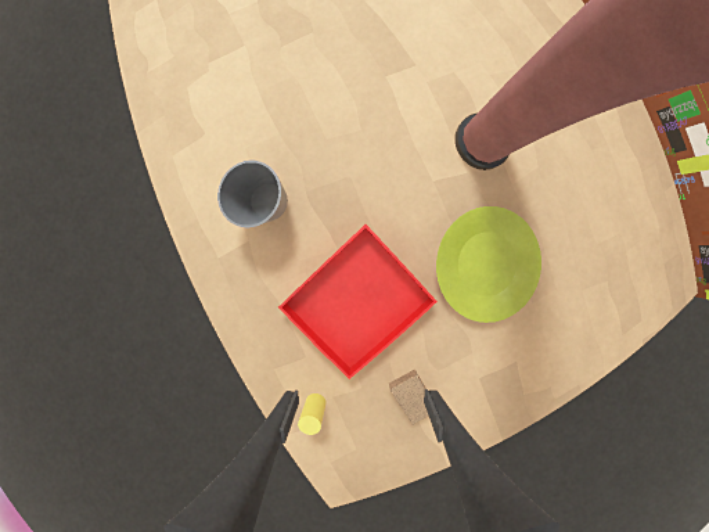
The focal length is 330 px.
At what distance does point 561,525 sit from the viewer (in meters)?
1.255

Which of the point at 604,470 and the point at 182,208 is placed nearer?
the point at 182,208

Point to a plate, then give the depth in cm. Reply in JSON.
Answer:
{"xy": [488, 263], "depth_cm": 48.2}

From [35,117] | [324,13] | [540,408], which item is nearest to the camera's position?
[324,13]

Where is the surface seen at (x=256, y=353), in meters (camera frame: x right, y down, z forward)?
(-0.158, 0.142, 0.506)

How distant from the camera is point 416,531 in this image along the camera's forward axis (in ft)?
4.132

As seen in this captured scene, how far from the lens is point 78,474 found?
1.313m

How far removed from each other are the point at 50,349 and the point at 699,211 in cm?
259.5

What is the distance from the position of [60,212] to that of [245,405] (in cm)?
131.6

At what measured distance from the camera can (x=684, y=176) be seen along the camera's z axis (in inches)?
16.66

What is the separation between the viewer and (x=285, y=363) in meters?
0.506

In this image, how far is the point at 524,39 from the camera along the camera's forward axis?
0.450 meters

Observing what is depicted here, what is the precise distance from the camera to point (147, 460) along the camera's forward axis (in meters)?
1.266

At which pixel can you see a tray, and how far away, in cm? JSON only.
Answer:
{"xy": [357, 302], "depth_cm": 49.2}

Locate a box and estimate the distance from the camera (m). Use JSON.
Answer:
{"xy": [410, 395], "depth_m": 0.480}

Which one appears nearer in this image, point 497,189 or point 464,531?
point 497,189

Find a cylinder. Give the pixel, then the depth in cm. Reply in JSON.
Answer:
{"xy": [312, 414], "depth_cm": 44.0}

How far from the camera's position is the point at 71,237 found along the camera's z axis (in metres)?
1.180

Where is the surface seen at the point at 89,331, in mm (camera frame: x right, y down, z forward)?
(-1276, 317, 1215)

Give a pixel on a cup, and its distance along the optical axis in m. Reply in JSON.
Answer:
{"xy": [251, 194], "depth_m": 0.478}

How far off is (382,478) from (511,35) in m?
0.844

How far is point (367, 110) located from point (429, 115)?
97mm
